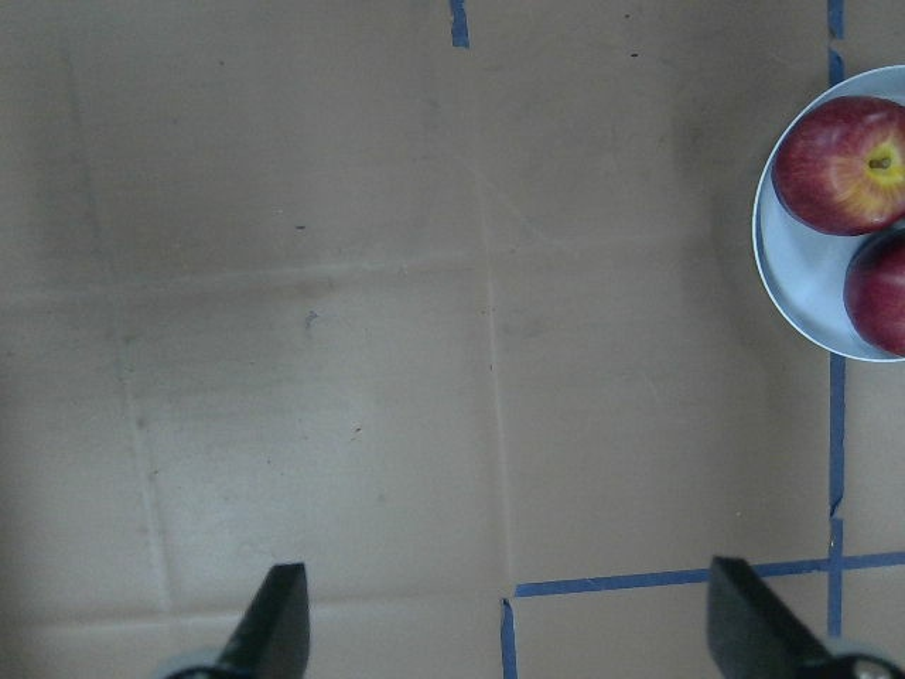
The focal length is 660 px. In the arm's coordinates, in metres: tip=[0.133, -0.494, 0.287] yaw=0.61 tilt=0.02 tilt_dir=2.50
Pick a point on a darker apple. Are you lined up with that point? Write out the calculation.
Darker apple: at (878, 294)
Where the gripper would land: (477, 385)
Offset right in the picture ≈ 0.241 m
Offset up in the picture ≈ 0.056 m
Picture right, in the arm's axes = (cos(yaw), sin(yaw)) = (cos(0.61), sin(0.61)) = (0.820, 0.573)
Picture up, in the arm's axes = (-sin(yaw), cos(yaw)) = (-0.573, 0.820)
Move = offset right × picture right + offset up × picture up = 0.241 × (0.820, 0.573) + 0.056 × (-0.573, 0.820) = (0.166, 0.184) m
Target = tip + move = (0.133, -0.494) + (0.166, 0.184) = (0.299, -0.310) m
Length of the move = √(0.166² + 0.184²) = 0.248 m
Lined up (within 0.02 m)? 0.248 ≥ 0.02, so no
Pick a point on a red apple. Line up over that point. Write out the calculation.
Red apple: at (847, 164)
Where the gripper would land: (477, 385)
Offset right in the picture ≈ 0.203 m
Offset up in the picture ≈ 0.129 m
Picture right, in the arm's axes = (cos(yaw), sin(yaw)) = (cos(0.61), sin(0.61)) = (0.820, 0.573)
Picture up, in the arm's axes = (-sin(yaw), cos(yaw)) = (-0.573, 0.820)
Move = offset right × picture right + offset up × picture up = 0.203 × (0.820, 0.573) + 0.129 × (-0.573, 0.820) = (0.093, 0.222) m
Target = tip + move = (0.133, -0.494) + (0.093, 0.222) = (0.226, -0.272) m
Length of the move = √(0.093² + 0.222²) = 0.241 m
Already lined up (within 0.02 m)? 0.241 ≥ 0.02, so no
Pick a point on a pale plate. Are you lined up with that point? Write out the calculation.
Pale plate: at (788, 270)
Where the gripper would land: (477, 385)
Offset right in the picture ≈ 0.206 m
Offset up in the picture ≈ 0.072 m
Picture right, in the arm's axes = (cos(yaw), sin(yaw)) = (cos(0.61), sin(0.61)) = (0.820, 0.573)
Picture up, in the arm's axes = (-sin(yaw), cos(yaw)) = (-0.573, 0.820)
Move = offset right × picture right + offset up × picture up = 0.206 × (0.820, 0.573) + 0.072 × (-0.573, 0.820) = (0.128, 0.177) m
Target = tip + move = (0.133, -0.494) + (0.128, 0.177) = (0.261, -0.317) m
Length of the move = √(0.128² + 0.177²) = 0.218 m
Lined up (within 0.02 m)? 0.218 ≥ 0.02, so no
